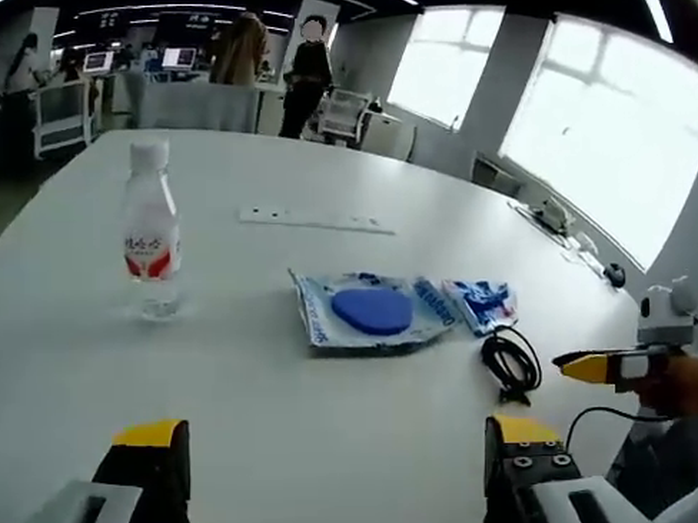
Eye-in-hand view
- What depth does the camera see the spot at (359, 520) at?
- approximately 16.6 cm
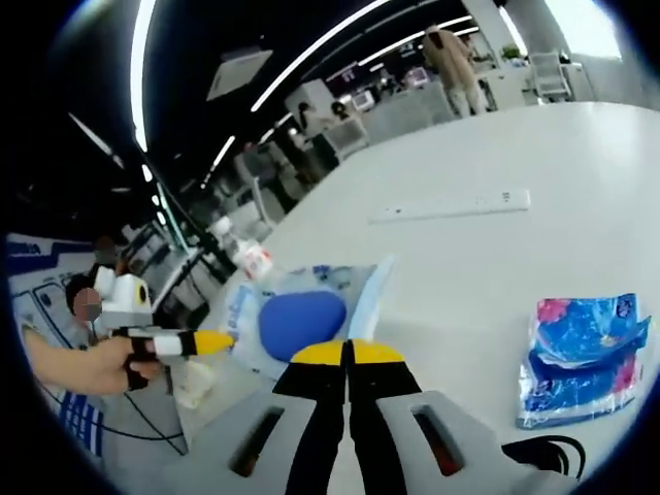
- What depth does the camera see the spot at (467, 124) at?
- approximately 57.9 cm
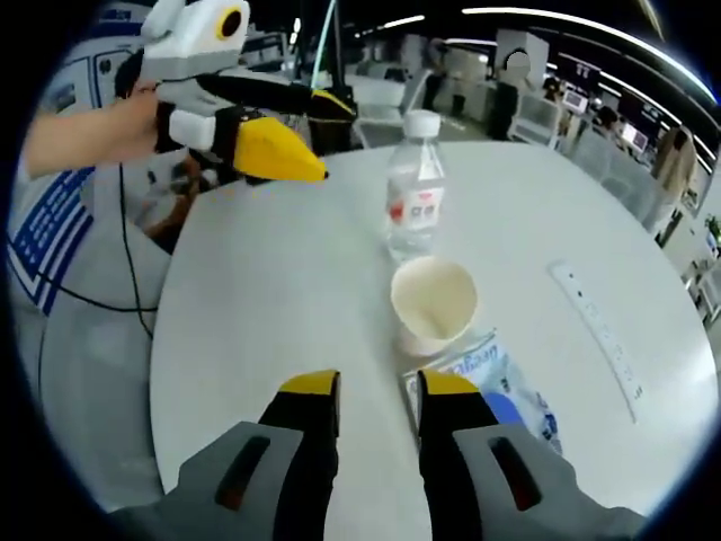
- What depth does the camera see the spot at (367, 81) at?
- approximately 158.8 cm
